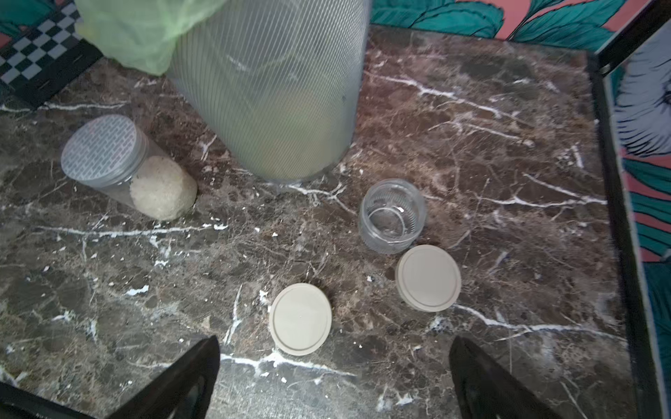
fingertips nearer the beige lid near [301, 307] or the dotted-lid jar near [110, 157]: beige lid
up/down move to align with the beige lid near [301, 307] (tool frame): down by 14.6 cm
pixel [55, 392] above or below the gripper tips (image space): below
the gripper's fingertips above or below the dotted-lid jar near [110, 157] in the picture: below
